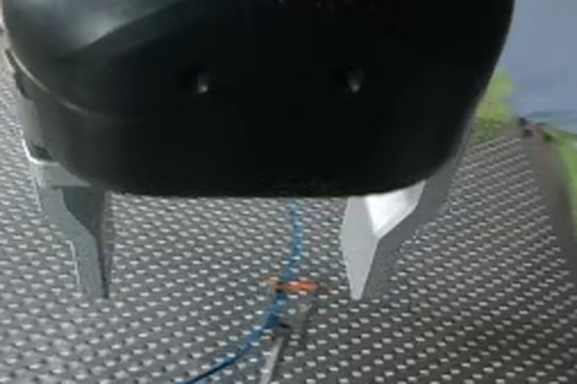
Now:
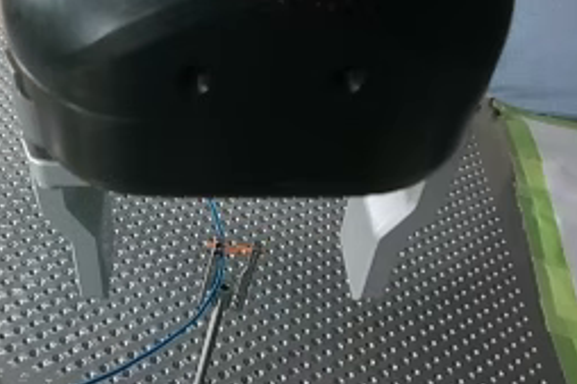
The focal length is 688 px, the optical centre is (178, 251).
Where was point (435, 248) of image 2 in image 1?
[493, 280]
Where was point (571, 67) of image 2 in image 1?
out of view
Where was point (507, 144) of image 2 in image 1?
[561, 170]
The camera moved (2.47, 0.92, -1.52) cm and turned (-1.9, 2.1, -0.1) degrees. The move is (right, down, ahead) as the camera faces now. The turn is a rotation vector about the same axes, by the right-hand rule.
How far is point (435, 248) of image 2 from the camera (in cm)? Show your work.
Match in image 1: (493, 280)
Lens distortion: small
Without the rotation = (493, 280) rotated by (1.9, -2.1, 0.1) degrees = (463, 257)
Disparity in x = 463 - 435 = 28 px
Pixels from centre = 463 - 178 = 285 px
Depth = (focal length × move right - pixels from centre × move ahead) / disparity = (688 × 2.47 - 285 × (-1.52)) / 28 = (1699.36 - (-433.2)) / 28 = 2132.56 / 28 = 76.2 cm
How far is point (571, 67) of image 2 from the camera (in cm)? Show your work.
Match in image 1: out of view, so can't triangulate
Estimated depth ≈ 104.5 cm
